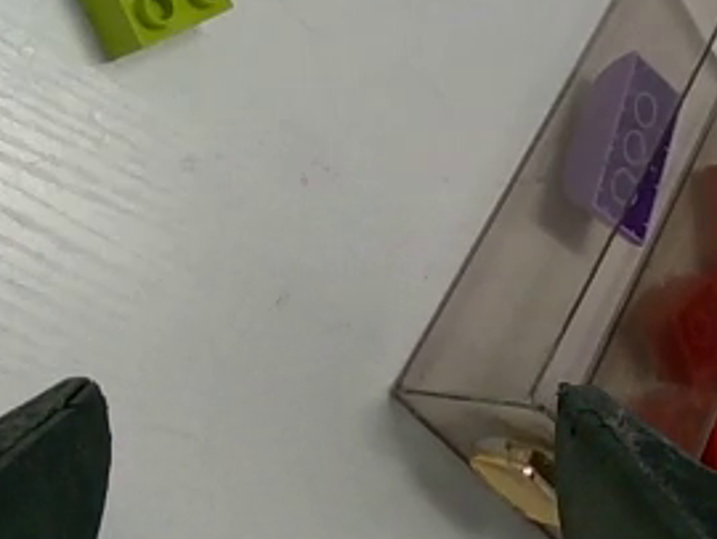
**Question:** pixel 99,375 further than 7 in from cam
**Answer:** yes

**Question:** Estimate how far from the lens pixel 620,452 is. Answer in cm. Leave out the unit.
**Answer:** 11.2

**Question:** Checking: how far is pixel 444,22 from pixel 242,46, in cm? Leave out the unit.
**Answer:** 8.4

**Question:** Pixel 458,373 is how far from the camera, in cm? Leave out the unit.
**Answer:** 33.2

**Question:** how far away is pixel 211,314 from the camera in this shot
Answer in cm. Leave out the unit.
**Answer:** 30.0

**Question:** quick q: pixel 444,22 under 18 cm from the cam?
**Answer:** no

